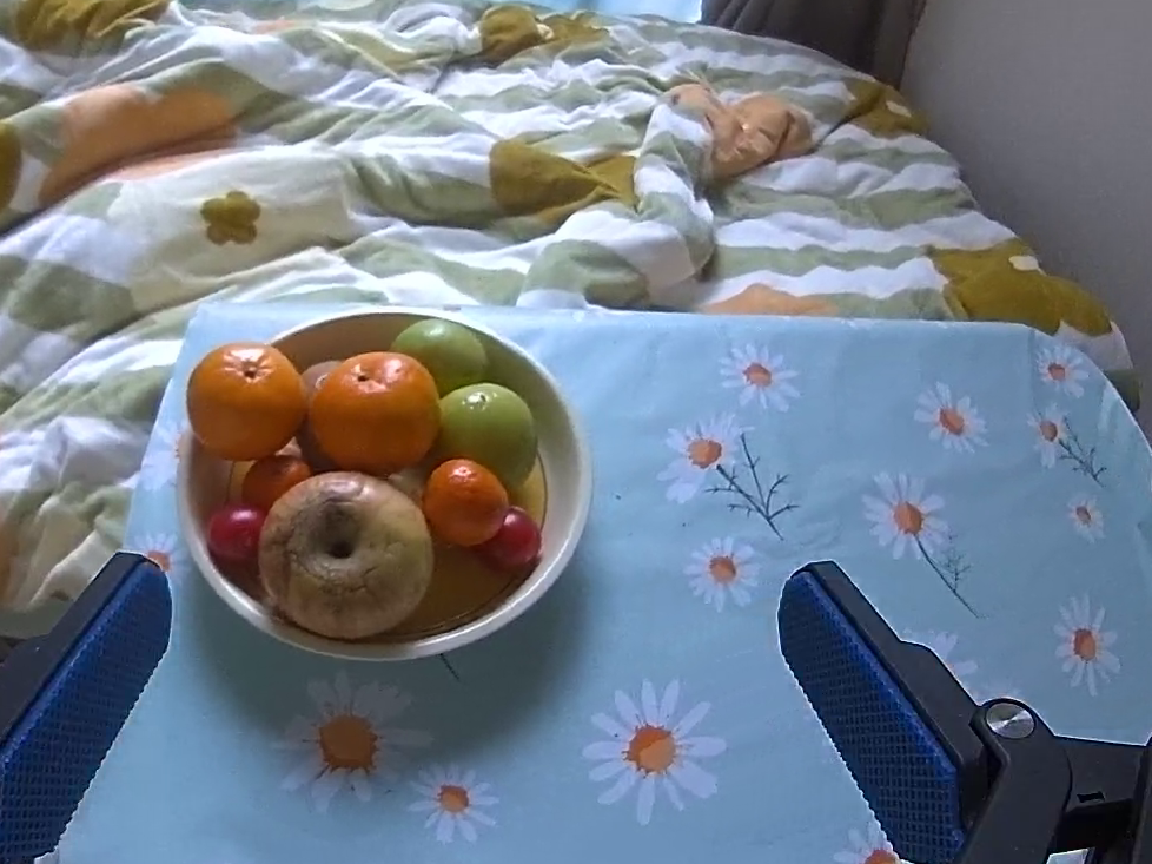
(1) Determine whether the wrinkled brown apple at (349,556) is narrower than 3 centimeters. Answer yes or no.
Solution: No.
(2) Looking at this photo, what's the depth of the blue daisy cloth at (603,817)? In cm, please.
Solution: 26.0 centimeters.
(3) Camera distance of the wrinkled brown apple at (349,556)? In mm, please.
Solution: 280 millimeters.
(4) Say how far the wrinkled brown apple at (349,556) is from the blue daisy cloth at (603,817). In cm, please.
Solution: 15.7 centimeters.
